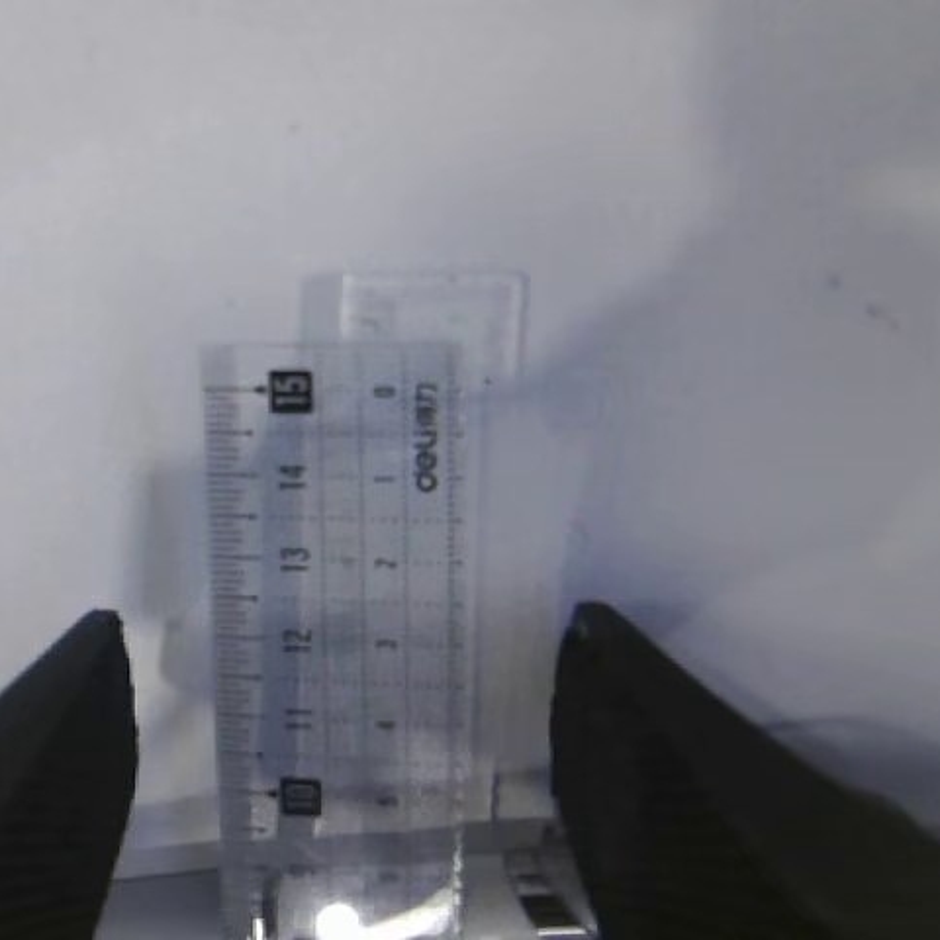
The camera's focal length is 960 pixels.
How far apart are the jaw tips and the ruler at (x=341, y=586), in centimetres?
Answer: 0.9 centimetres
